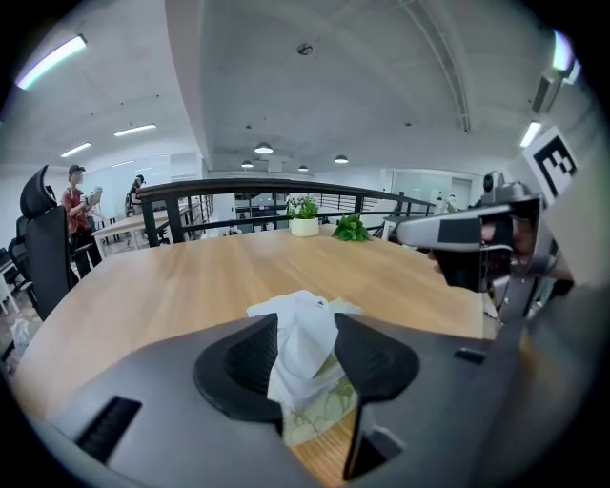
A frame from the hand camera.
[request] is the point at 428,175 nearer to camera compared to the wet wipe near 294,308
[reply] Nope
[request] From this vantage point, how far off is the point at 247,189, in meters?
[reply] 0.724
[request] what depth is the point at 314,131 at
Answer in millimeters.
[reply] 3984
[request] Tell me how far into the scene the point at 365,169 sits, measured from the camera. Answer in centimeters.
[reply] 512.8
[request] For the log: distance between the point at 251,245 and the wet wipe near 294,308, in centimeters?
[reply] 39.3
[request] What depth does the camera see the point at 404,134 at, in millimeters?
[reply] 3156
